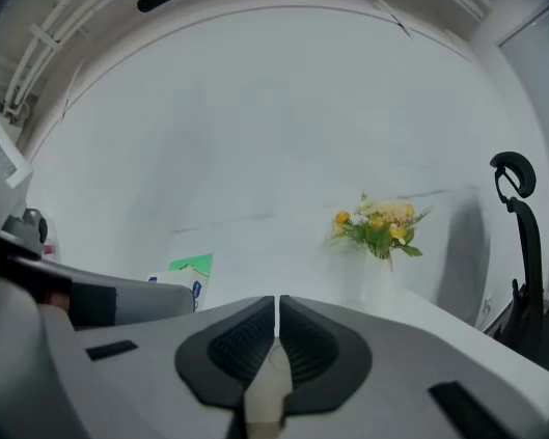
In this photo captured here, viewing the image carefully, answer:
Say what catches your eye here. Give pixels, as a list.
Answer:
- package (187, 275)

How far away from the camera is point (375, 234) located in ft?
0.922

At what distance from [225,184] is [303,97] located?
0.356 metres

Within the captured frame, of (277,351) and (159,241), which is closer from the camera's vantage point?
(277,351)

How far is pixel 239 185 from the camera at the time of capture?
41.1 cm

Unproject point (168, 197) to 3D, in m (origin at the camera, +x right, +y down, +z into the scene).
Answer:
(-0.318, -0.066, 0.419)

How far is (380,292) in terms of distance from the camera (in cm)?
28.5

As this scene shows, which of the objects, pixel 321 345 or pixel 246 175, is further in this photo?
pixel 246 175

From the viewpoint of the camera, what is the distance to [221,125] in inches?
16.28

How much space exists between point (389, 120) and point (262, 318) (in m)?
0.632

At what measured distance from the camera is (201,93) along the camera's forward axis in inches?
16.38

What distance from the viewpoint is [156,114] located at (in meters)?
0.422

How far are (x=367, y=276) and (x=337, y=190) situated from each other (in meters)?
0.231

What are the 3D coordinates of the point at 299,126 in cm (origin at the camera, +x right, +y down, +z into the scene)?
(7.0, -26.7, 40.7)

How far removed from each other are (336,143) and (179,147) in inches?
18.55

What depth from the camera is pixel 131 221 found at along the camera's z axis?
0.424 m

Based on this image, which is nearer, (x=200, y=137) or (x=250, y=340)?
(x=250, y=340)

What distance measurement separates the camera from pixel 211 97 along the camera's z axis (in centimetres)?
41.5
